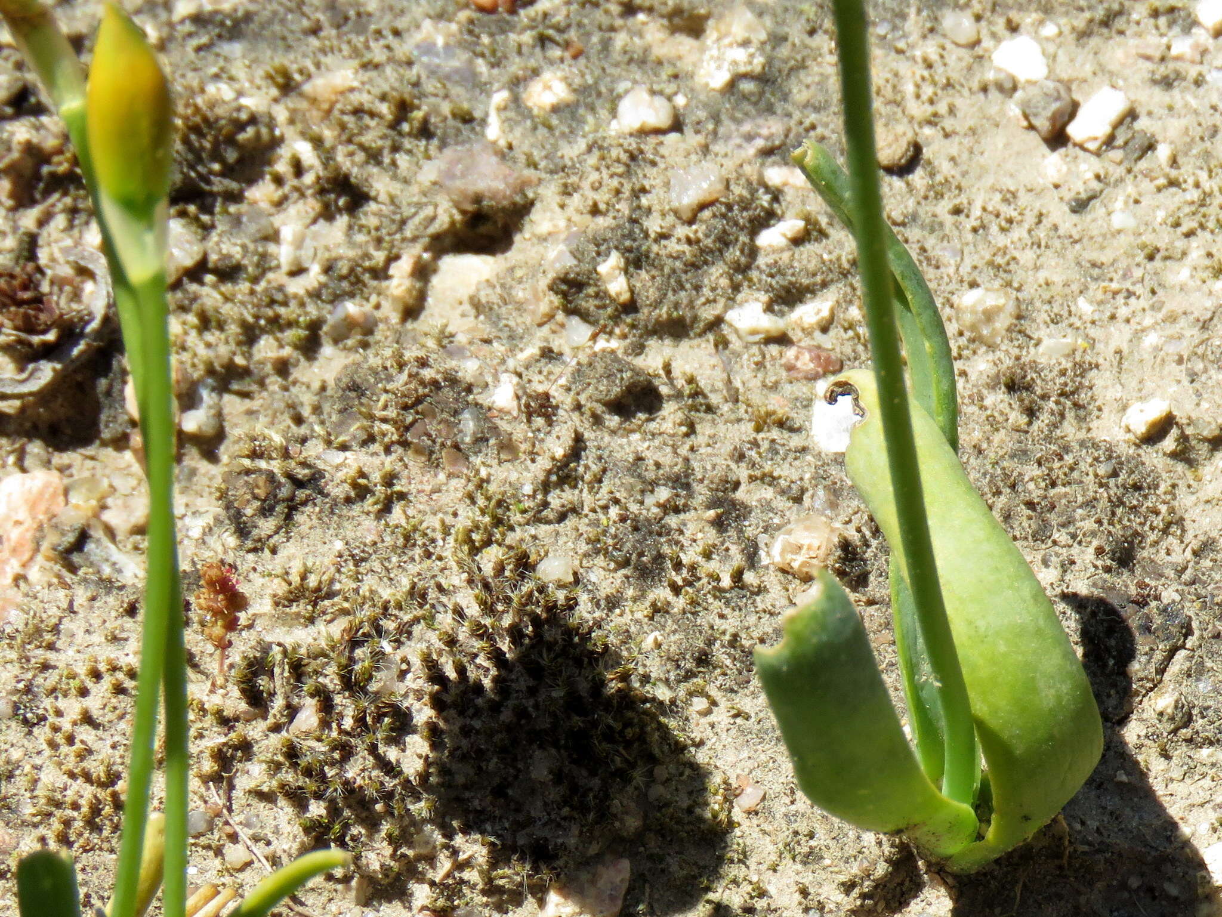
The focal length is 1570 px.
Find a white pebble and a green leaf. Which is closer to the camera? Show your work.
White pebble: pixel (803, 547), depth ≈ 22.4 cm
Green leaf: pixel (990, 631), depth ≈ 17.5 cm
Compare the depths: 17.5 < 22.4
Closer: green leaf
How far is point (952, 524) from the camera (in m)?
0.18
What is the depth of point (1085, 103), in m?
0.26
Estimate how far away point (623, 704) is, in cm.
21.5
